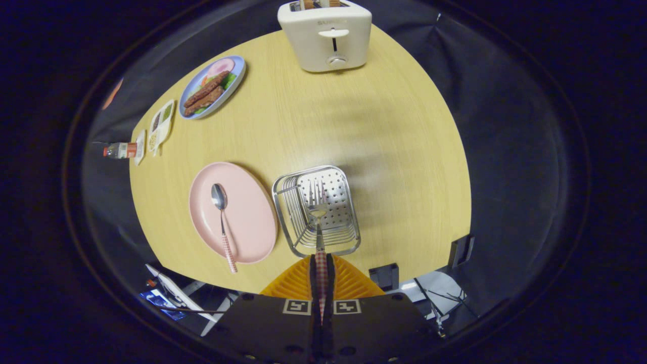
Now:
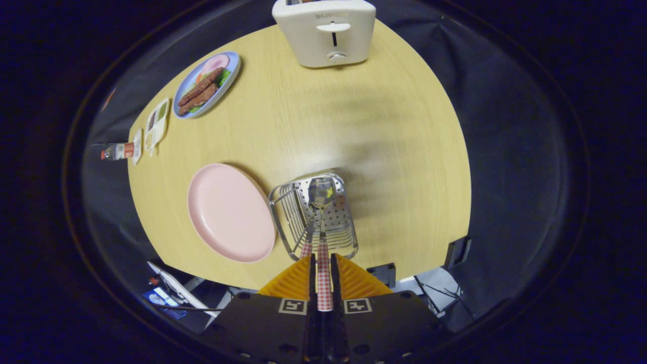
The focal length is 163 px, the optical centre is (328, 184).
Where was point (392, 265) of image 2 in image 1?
[395, 265]
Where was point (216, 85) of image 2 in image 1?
[222, 87]
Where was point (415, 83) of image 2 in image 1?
[412, 87]
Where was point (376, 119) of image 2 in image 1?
[376, 121]
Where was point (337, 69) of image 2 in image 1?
[337, 73]
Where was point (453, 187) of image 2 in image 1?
[452, 186]
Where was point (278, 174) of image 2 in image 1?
[281, 174]
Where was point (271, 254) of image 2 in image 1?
[272, 253]
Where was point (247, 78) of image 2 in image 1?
[252, 81]
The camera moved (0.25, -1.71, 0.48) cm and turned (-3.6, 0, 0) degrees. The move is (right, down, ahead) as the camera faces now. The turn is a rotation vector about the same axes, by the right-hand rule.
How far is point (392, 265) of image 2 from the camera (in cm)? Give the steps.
In image 1: (395, 265)
Lens distortion: too large to triangulate
Estimated depth: about 25.9 cm
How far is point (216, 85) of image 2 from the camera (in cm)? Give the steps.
In image 1: (222, 87)
Lens distortion: too large to triangulate
Estimated depth: about 20.3 cm
